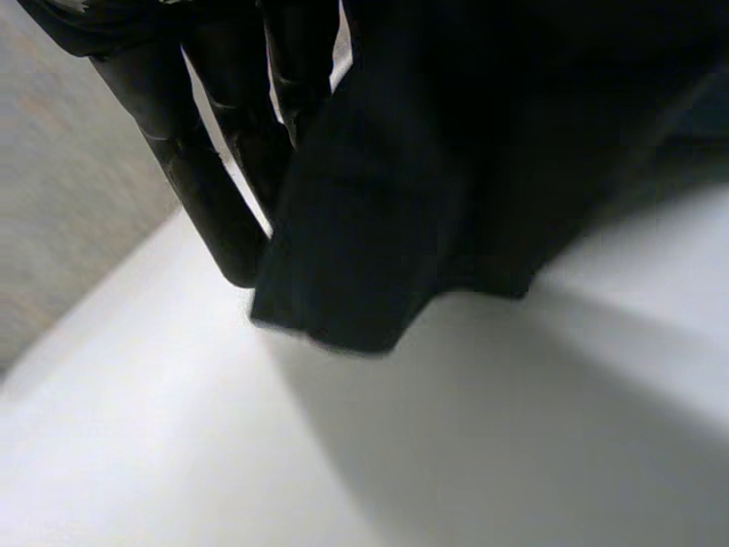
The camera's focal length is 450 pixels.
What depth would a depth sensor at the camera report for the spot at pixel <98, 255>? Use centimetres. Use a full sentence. In camera coordinates, the spot at pixel <98, 255> has a depth of 49.8 centimeters.
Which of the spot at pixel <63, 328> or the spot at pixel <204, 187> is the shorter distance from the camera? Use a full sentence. Measured from the camera, the closer of the spot at pixel <63, 328> and the spot at pixel <204, 187> is the spot at pixel <204, 187>.
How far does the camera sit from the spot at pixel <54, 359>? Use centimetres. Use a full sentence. The distance between the lens and the spot at pixel <54, 359> is 42.4 centimeters.
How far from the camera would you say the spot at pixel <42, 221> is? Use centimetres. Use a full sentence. Measured from the camera, the spot at pixel <42, 221> is 46.5 centimeters away.
